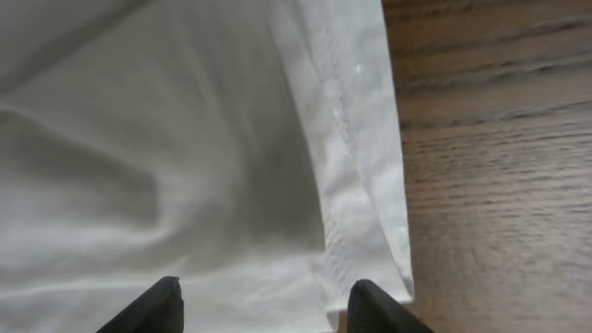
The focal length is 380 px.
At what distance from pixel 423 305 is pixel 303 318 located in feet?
0.136

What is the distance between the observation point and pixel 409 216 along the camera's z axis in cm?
11.5

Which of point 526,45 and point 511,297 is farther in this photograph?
point 511,297

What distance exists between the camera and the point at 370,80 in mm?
94

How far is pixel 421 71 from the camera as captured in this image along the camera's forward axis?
9.5 centimetres

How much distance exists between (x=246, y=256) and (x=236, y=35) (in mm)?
69

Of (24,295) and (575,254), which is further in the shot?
(24,295)

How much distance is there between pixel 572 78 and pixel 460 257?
0.189 ft

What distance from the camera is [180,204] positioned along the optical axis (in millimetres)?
113

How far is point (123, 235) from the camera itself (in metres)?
0.119

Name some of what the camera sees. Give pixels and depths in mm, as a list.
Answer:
- hem (343, 126): 100 mm

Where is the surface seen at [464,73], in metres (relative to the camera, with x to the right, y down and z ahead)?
(0.041, -0.023, 0.095)

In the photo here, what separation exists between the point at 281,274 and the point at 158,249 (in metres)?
0.042

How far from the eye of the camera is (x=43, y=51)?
9.3 centimetres

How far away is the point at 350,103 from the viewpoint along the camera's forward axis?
9.7cm

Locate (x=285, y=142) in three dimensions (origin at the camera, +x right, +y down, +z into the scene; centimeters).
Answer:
(-0.3, -0.6, 10.2)

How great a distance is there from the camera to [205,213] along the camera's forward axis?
0.114 meters

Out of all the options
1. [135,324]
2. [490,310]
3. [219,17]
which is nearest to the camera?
[135,324]
